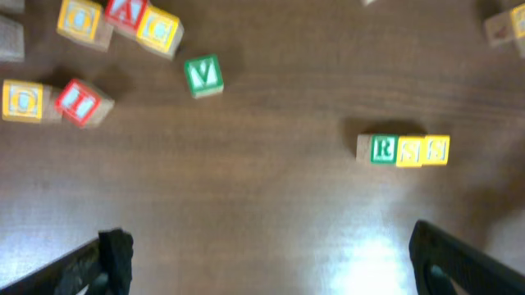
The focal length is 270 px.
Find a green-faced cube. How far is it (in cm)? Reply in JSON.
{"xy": [201, 68], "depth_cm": 24.6}
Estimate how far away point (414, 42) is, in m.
0.302
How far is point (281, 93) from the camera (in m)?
0.289
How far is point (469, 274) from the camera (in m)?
0.066
